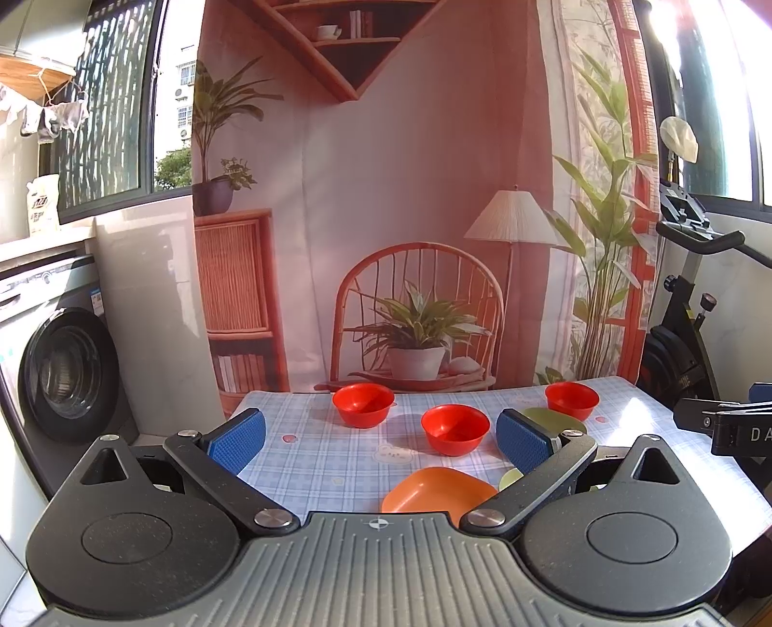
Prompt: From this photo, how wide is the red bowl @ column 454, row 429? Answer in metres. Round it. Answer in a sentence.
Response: The true width of the red bowl @ column 454, row 429 is 0.11 metres.

